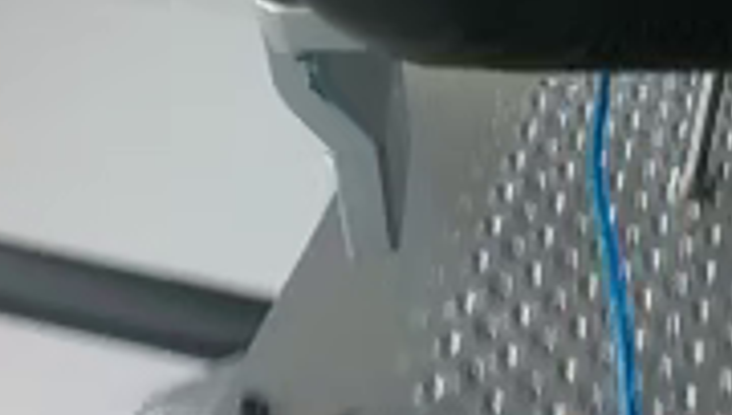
(1) What is the depth value of the spot at [225, 351]?
Solution: 46.5 centimetres
(2) How far off is the spot at [660, 335] from whoever took this picture?
Solution: 41.8 centimetres
(3) Distance between the spot at [225, 351] and the spot at [115, 254] please
Solution: 103.7 centimetres
(4) Tell me the distance from the viewpoint to the spot at [115, 254].
Solution: 147.5 centimetres
(5) Distance of the spot at [128, 99] from the lens?
Solution: 168.3 centimetres
(6) Along the viewing direction, how far away is the spot at [510, 376]?
Solution: 40.6 centimetres
(7) When you look at this photo, can you tell me which of the two, the spot at [494, 197] or the spot at [217, 22], is positioned farther away from the camera that took it?
Solution: The spot at [217, 22]
